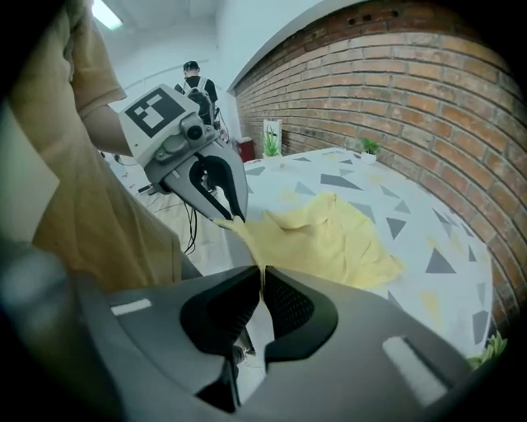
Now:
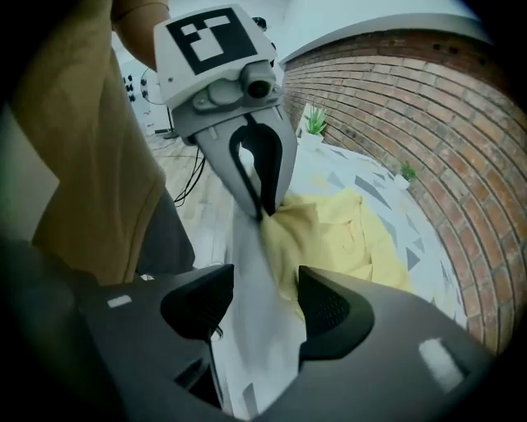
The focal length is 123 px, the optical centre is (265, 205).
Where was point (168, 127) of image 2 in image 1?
[148, 183]
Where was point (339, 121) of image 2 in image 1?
[297, 125]
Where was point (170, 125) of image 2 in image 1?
[149, 181]
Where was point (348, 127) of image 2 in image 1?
[306, 128]
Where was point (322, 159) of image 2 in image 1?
[288, 173]
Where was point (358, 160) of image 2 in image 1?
[322, 156]
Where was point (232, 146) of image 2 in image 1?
moved
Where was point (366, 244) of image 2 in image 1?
[340, 234]
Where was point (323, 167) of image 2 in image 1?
[289, 181]
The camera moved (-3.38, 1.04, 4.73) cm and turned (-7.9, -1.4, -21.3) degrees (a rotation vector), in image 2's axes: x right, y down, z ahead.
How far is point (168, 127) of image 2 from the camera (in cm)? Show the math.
Same point in image 1: (148, 183)
Lens distortion: too large to triangulate
Depth: about 185.5 cm
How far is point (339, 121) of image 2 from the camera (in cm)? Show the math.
Same point in image 1: (297, 125)
Lens distortion: too large to triangulate
Depth: about 65.1 cm
